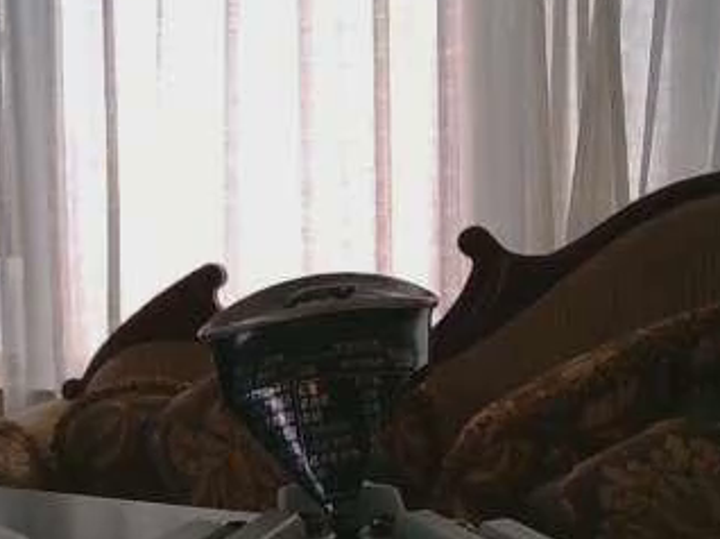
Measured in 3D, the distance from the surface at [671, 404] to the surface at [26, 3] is 2.12 m.
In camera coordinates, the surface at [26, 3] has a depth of 2.55 m.
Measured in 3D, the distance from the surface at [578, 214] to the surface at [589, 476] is 1.05 m.
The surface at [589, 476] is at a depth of 1.29 m.
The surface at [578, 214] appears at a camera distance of 2.23 m.
